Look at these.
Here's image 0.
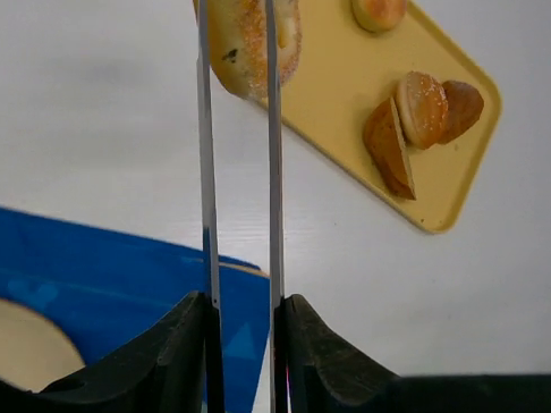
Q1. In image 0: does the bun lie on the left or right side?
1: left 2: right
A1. 2: right

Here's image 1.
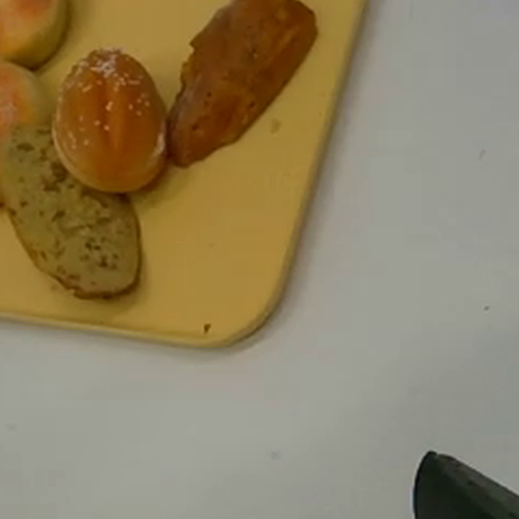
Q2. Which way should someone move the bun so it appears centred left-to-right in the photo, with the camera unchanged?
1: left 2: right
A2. 2: right

